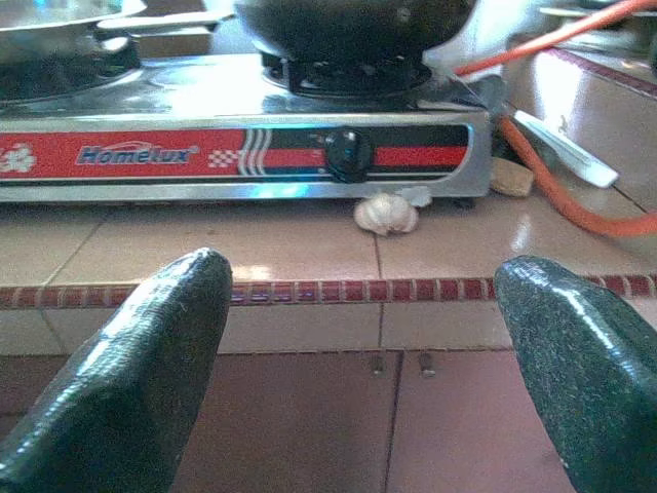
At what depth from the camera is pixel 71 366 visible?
0.194 feet

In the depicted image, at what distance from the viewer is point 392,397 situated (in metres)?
0.489

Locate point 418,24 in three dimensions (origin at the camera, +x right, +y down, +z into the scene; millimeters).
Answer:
(83, -202, 385)

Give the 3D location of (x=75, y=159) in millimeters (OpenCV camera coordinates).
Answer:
(-235, -75, 382)

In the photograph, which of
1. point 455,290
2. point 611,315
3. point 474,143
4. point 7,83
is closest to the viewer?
point 611,315

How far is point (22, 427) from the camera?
0.052 meters

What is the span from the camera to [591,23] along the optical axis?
1.680ft

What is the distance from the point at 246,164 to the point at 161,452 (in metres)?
0.328

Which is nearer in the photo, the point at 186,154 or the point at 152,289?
the point at 152,289

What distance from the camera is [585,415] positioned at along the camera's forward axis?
0.222ft

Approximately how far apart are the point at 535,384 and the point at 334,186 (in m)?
0.302

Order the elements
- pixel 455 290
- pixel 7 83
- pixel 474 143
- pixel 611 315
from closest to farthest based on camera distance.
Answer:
pixel 611 315 → pixel 455 290 → pixel 474 143 → pixel 7 83

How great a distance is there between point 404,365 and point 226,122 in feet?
1.002

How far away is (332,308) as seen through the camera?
1.066 ft

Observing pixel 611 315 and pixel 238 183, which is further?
pixel 238 183

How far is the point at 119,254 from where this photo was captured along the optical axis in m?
0.362

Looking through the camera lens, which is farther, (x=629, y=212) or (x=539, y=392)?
(x=629, y=212)

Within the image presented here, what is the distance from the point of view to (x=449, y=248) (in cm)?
35.5

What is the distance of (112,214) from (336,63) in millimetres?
271

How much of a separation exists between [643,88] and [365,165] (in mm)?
303

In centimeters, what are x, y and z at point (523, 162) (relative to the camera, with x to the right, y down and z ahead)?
(20.9, -8.4, 44.4)

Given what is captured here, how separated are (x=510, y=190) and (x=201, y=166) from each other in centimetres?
30.1

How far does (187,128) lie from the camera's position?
373mm
